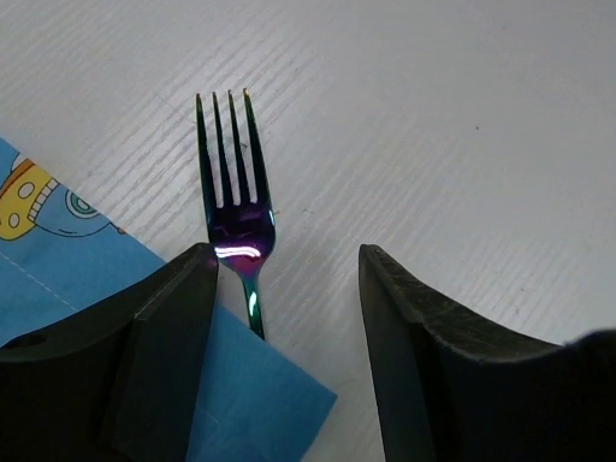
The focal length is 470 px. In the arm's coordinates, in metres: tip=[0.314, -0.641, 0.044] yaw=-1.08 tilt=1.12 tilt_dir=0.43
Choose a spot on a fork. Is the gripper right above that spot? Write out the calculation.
Fork: at (242, 227)
Spot straight below the gripper: (279, 258)
Error right in the picture ≈ -0.014 m
Error up in the picture ≈ 0.011 m
Picture right, in the arm's axes = (cos(yaw), sin(yaw)) = (cos(-1.08), sin(-1.08)) = (0.471, -0.882)
Picture up, in the arm's axes = (-sin(yaw), cos(yaw)) = (0.882, 0.471)
Move = error right · picture right + error up · picture up = -0.014 · (0.471, -0.882) + 0.011 · (0.882, 0.471) = (0.003, 0.018) m
New position = tip + move = (0.314, -0.641) + (0.003, 0.018) = (0.317, -0.623) m
Length of the move = √(0.003² + 0.018²) = 0.018 m
Lined up (within 0.02 m)? 0.018 < 0.02, so yes
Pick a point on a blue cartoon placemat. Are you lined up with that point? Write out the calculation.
Blue cartoon placemat: at (39, 255)
Spot straight below the gripper: (279, 258)
Error right in the picture ≈ -0.081 m
Error up in the picture ≈ 0.000 m
Picture right, in the arm's axes = (cos(yaw), sin(yaw)) = (cos(-1.08), sin(-1.08)) = (0.471, -0.882)
Picture up, in the arm's axes = (-sin(yaw), cos(yaw)) = (0.882, 0.471)
Move = error right · picture right + error up · picture up = -0.081 · (0.471, -0.882) + 0.000 · (0.882, 0.471) = (-0.038, 0.071) m
New position = tip + move = (0.314, -0.641) + (-0.038, 0.071) = (0.276, -0.570) m
Length of the move = √((-0.038)² + 0.071²) = 0.081 m
Lined up (within 0.02 m)? 0.081 ≥ 0.02, so no
